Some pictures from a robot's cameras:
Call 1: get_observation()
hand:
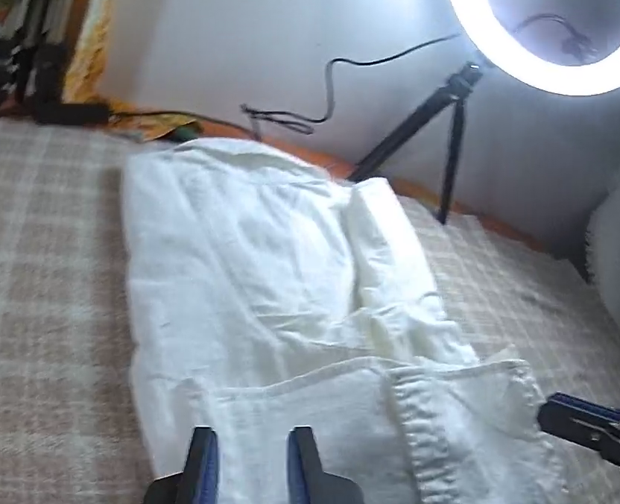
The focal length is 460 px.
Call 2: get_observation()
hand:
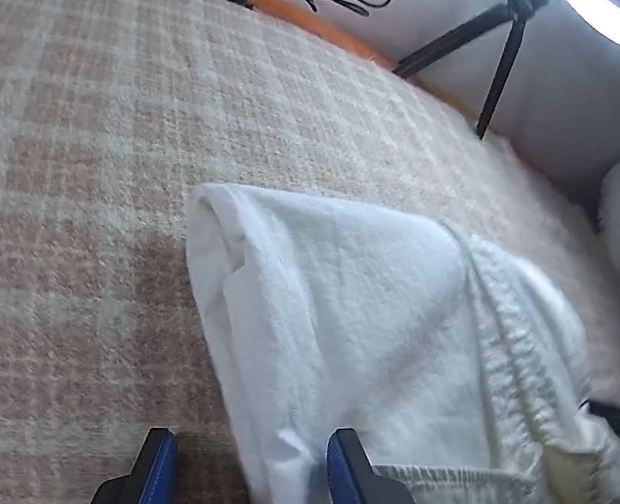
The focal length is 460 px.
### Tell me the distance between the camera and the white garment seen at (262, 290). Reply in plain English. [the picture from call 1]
About 249 mm from the camera.

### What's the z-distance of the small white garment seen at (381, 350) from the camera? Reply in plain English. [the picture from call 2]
Maybe 135 mm.

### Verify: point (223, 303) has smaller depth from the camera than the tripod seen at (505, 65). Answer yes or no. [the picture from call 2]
yes

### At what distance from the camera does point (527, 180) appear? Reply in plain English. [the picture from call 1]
It's 670 mm away.

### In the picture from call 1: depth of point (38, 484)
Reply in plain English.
About 134 mm from the camera.

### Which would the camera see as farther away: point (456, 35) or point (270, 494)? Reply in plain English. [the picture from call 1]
Point (456, 35) is the farther one.

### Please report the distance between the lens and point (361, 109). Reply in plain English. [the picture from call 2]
Looks like 321 mm.

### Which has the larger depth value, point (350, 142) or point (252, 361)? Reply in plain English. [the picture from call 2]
Point (350, 142) lies farther out.

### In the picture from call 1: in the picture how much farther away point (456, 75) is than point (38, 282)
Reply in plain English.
Point (456, 75) is farther by 250 mm.

